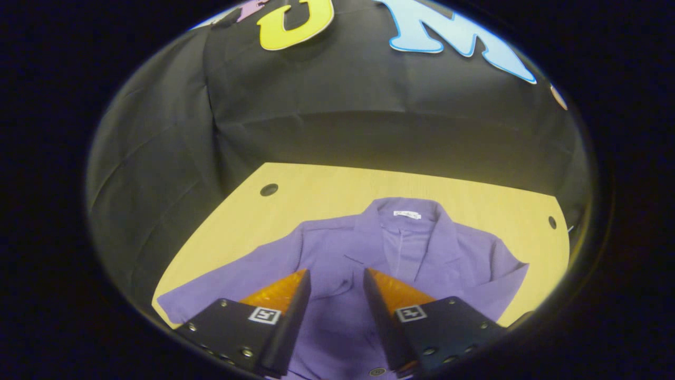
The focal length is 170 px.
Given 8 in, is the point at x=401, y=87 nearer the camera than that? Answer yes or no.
No
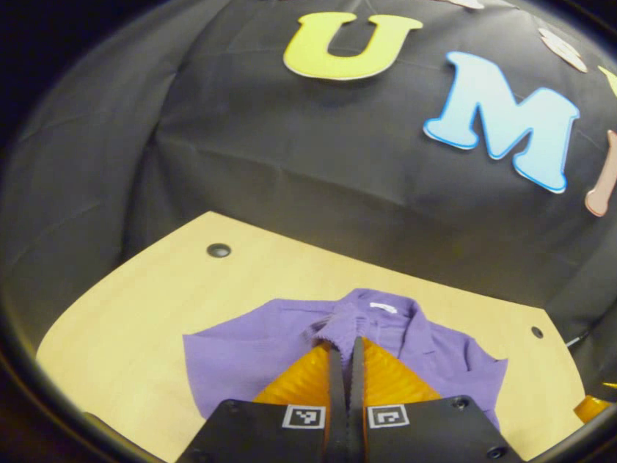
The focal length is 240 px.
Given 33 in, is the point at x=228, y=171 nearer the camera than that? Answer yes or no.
Yes
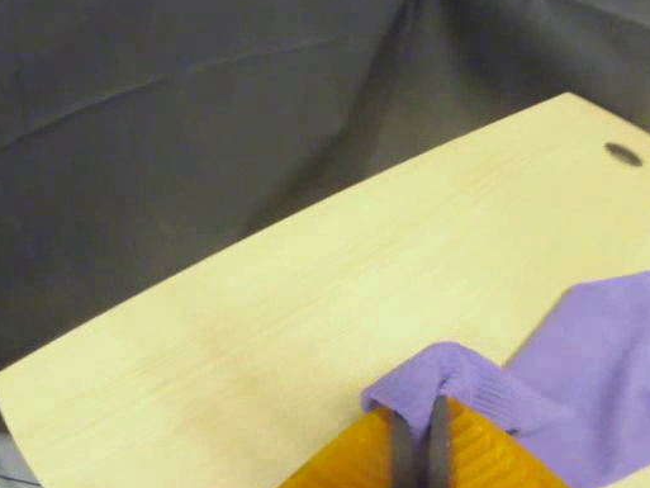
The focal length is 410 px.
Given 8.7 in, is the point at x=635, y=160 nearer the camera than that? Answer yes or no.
No
